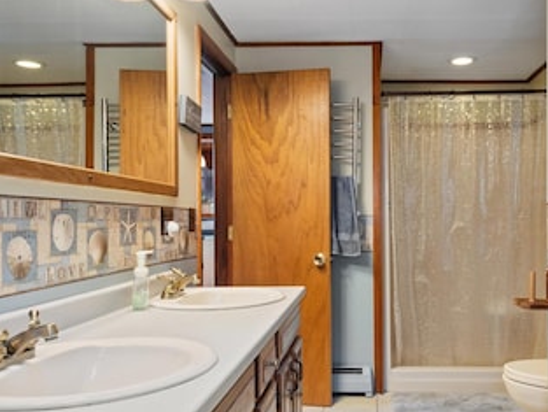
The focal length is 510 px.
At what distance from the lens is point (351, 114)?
3.13 meters

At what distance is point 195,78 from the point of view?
8.15 feet

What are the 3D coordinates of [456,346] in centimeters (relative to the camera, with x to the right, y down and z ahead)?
(122, 94, 322)

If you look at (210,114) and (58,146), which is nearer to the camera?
(58,146)

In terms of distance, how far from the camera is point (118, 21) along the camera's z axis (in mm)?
1789

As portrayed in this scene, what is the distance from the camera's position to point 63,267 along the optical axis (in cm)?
149

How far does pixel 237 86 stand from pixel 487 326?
87.3 inches

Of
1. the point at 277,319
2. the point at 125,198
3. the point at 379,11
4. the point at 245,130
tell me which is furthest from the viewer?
the point at 245,130

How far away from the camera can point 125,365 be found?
1204mm

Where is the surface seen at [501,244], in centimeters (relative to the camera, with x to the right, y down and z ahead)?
(152, 26, 316)

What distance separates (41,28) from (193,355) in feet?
3.11

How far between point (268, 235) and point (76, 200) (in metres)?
1.60

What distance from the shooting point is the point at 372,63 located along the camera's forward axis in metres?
3.11

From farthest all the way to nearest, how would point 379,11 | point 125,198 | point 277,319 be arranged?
point 379,11 > point 125,198 > point 277,319

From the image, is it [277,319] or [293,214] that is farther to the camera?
[293,214]

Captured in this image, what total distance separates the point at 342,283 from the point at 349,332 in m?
0.31

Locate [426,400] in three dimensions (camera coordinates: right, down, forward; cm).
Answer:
(95, 120, 300)

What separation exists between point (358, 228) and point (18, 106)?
2.07m

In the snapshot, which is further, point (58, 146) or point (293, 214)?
point (293, 214)

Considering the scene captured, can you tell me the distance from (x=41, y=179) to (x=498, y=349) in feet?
9.52

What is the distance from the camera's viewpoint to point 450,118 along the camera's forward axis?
128 inches

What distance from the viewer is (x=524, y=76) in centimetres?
345

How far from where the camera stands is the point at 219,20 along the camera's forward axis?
113 inches
